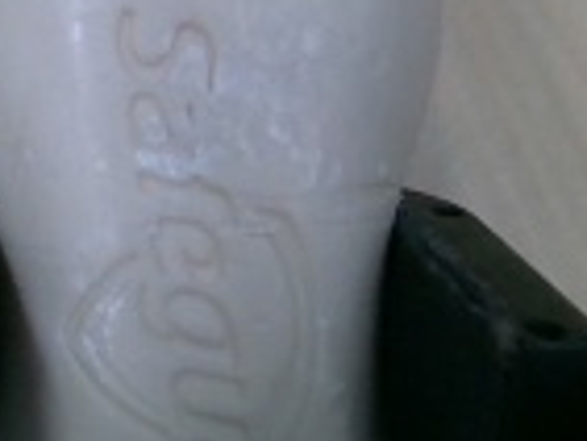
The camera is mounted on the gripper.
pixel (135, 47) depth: 2.6 in
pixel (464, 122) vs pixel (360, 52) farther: Pixel (464, 122)
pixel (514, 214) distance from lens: 6.3 in
